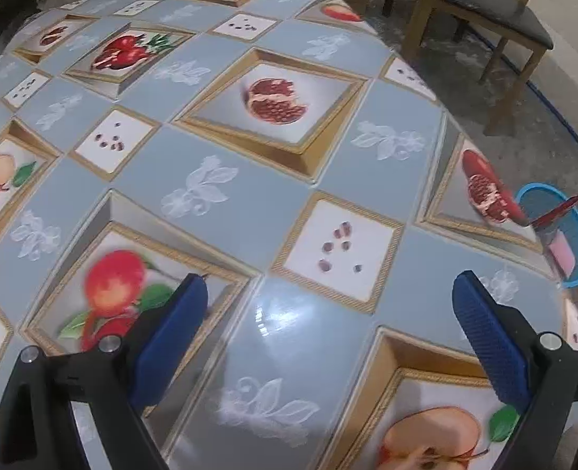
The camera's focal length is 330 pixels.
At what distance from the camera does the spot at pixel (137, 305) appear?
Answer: It's 18.4 centimetres away.
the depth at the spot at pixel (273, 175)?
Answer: Somewhere near 22.9 centimetres.
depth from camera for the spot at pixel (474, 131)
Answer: Its depth is about 91.6 centimetres.
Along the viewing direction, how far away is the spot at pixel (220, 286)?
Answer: 19.3 centimetres.
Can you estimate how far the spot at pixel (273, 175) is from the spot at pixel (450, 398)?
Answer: About 19.1 centimetres apart.
